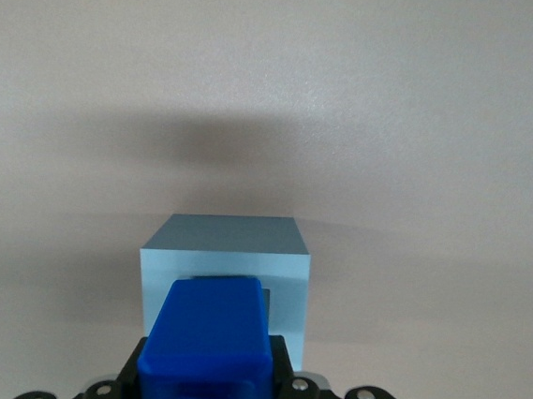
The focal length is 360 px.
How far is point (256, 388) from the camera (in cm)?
12.0
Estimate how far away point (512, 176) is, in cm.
24.8
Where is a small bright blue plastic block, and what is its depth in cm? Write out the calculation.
Pixel: (205, 362)
Edges: (138, 361), (272, 361)
Apparent span = 272 − 138 = 134 px
Real span ≈ 4.5 cm
Distance = focal length × real span / apparent span = 360 × 4.5 / 134 = 12.1 cm
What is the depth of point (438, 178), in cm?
25.0
